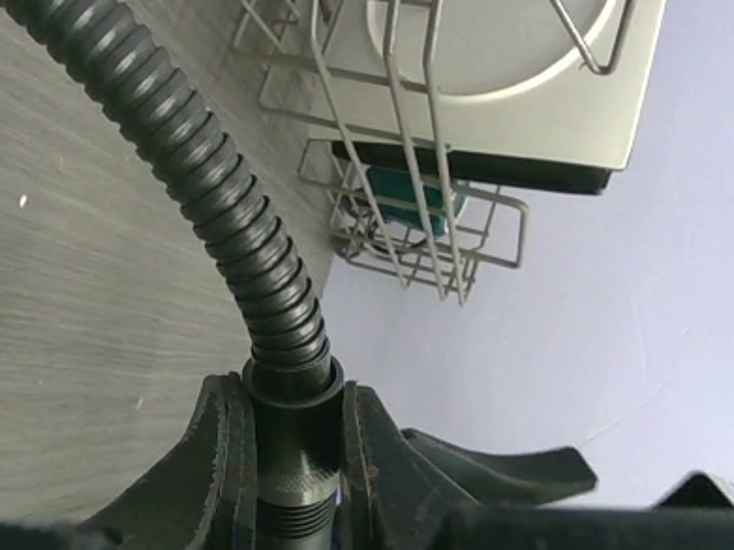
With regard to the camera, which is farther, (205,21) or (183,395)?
(183,395)

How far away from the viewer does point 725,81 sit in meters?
0.814

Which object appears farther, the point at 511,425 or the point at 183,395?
the point at 511,425

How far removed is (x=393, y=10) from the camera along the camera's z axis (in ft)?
1.112

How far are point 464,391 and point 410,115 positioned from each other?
42.8 cm

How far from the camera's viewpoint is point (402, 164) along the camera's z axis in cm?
54.1

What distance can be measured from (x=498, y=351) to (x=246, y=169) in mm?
717

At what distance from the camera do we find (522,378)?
2.633 feet

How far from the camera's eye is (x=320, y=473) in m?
0.134

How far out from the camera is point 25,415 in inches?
13.89

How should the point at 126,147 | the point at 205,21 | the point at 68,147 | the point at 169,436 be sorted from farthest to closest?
1. the point at 169,436
2. the point at 205,21
3. the point at 126,147
4. the point at 68,147

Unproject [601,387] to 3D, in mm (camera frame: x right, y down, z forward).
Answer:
(246, 119, 789)

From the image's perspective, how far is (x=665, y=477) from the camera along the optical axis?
765mm

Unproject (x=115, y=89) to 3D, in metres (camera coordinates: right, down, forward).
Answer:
(-0.036, -0.027, 0.105)

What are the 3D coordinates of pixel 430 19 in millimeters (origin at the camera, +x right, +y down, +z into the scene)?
(28, -112, 333)

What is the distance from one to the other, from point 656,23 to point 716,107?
427 millimetres

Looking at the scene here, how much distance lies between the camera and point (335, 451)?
0.103 m

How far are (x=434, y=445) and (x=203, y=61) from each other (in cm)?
28.6

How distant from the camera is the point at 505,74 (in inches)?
17.90

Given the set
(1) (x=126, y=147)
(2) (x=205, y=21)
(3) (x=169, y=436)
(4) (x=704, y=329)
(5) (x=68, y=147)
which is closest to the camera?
(5) (x=68, y=147)

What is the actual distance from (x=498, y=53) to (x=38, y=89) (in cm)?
27.1

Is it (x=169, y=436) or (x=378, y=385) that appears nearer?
(x=169, y=436)

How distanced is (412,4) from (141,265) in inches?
9.57
